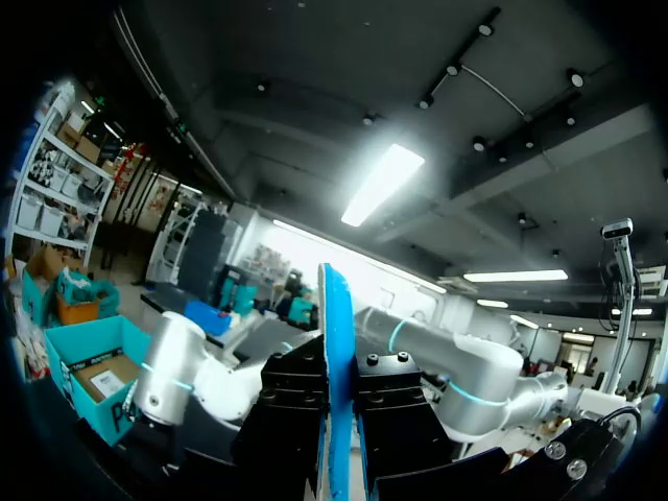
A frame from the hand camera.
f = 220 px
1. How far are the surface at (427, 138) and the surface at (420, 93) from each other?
about 0.56 m
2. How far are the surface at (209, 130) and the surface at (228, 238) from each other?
about 1.94 m
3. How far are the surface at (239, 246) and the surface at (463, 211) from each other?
about 4.44 m
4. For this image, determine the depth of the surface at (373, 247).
about 4.71 m
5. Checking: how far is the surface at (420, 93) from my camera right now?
about 1.48 m
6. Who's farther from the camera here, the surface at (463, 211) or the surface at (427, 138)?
the surface at (463, 211)
